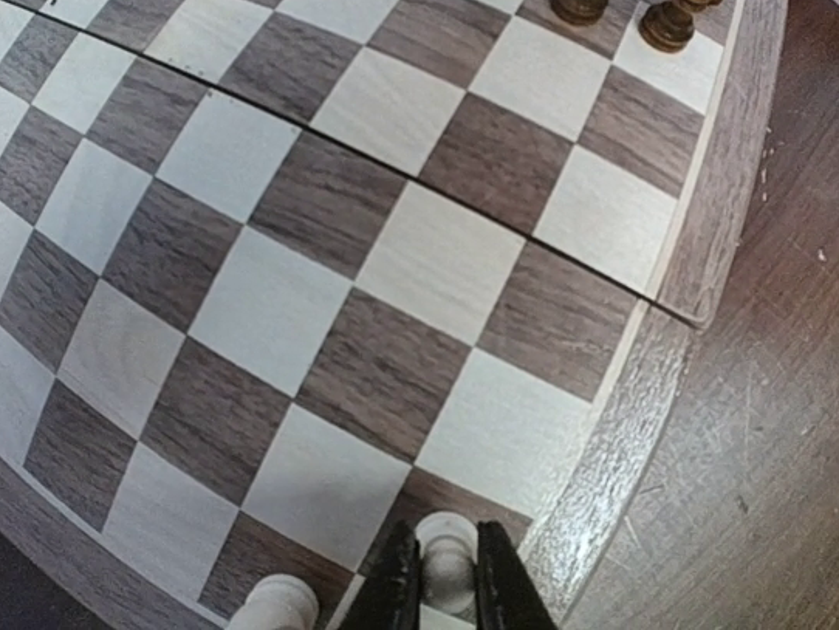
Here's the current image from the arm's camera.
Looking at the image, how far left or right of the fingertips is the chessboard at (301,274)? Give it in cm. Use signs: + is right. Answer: -3.5
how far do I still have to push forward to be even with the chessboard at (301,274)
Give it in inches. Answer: 1.7
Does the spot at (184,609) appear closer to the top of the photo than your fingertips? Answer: no
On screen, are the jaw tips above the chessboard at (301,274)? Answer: no
